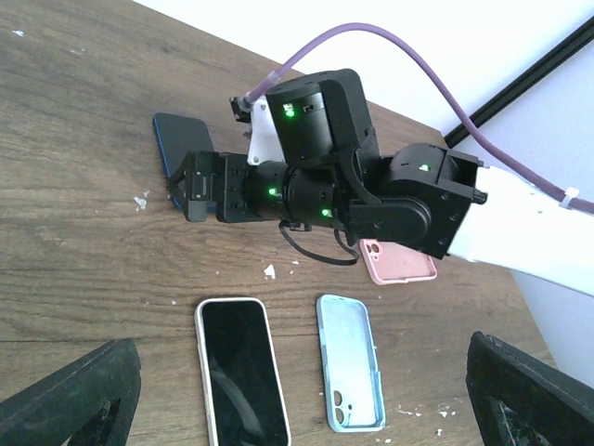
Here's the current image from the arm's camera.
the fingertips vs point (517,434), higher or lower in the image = Higher
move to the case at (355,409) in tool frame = Right by 61 millimeters, down by 281 millimeters, forward by 207 millimeters
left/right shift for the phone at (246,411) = Left by 50 millimeters
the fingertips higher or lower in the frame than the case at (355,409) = Higher
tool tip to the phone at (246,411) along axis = 155 millimeters
